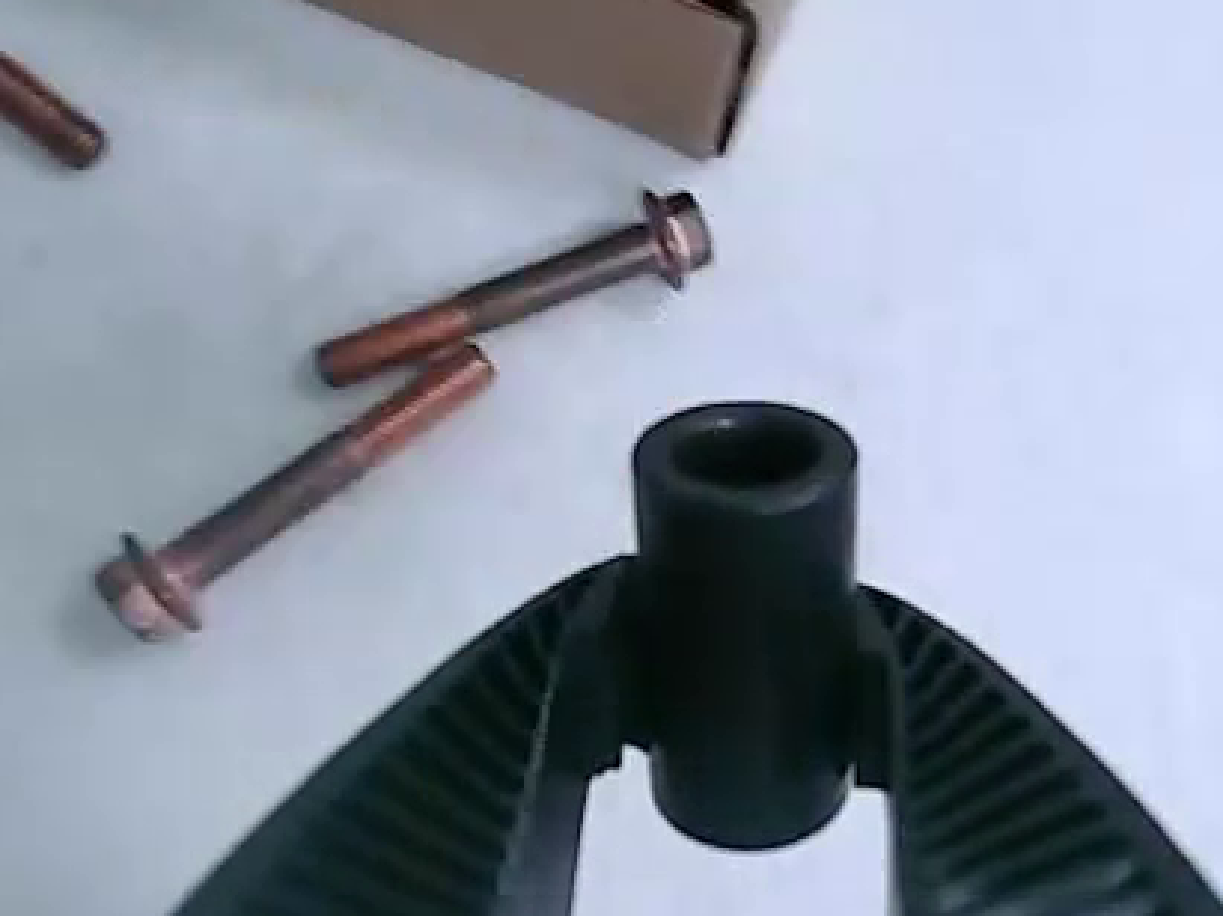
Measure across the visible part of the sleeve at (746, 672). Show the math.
Real span ≈ 4.4 cm
Edges: (713, 405), (769, 847)
Span in pixels = sqrt((769 - 713)^2 + (847 - 405)^2) = 446 px
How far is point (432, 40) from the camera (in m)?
0.27
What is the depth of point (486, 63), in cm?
26.7
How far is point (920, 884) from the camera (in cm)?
9.1
